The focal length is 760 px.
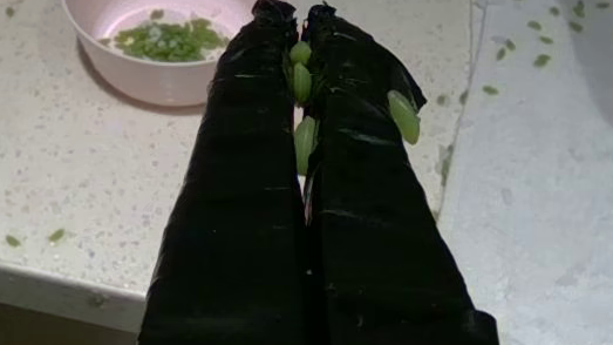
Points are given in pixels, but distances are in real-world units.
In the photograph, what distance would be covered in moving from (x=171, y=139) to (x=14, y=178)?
0.258ft

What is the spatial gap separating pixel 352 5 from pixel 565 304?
0.672 ft

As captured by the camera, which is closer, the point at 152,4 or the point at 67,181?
the point at 67,181

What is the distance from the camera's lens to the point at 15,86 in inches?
15.13

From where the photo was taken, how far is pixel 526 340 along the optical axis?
1.098 feet

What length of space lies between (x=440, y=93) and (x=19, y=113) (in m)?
0.223

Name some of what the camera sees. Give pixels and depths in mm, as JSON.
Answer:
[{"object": "bowl", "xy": [176, 7], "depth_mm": 426}]

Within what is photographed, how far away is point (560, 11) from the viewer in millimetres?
463

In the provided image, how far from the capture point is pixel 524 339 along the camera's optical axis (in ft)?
1.097

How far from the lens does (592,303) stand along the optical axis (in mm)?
350

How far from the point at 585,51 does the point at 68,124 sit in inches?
11.37

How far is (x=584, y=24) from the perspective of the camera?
0.458 meters

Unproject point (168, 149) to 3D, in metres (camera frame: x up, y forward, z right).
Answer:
(0.011, 0.374, -0.070)

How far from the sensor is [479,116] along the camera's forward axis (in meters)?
0.407

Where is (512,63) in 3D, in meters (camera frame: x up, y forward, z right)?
(0.061, 0.433, 0.112)

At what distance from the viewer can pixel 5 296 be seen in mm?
346

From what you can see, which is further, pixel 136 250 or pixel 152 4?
pixel 152 4
